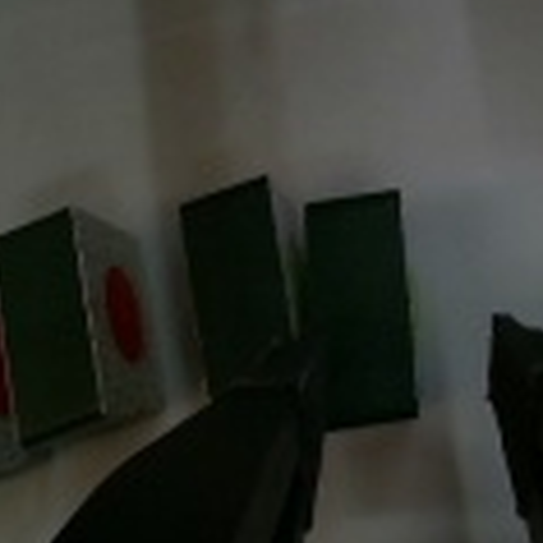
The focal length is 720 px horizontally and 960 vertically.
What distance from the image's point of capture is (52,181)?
20.9 centimetres

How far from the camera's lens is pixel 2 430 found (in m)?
0.182

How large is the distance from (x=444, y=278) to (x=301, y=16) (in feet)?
0.220

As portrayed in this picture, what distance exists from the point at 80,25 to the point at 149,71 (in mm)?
23

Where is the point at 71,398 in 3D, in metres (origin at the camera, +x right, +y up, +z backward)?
(-0.044, -0.021, -0.164)

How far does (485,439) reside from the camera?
0.180 meters

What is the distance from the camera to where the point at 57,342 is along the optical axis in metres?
0.166

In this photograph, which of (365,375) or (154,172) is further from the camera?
(154,172)

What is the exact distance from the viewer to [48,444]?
17.0 cm

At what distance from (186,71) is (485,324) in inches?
3.82

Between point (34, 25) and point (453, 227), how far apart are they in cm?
12.7

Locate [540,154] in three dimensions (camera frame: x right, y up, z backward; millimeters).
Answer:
(71, 23, -183)

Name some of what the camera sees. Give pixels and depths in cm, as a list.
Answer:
- white cutting board (34, 6): 21.5 cm

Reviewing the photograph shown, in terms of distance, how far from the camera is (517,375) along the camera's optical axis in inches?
4.67

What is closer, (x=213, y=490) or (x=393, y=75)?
(x=213, y=490)

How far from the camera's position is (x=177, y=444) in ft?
0.326

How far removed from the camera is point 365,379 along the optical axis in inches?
6.16
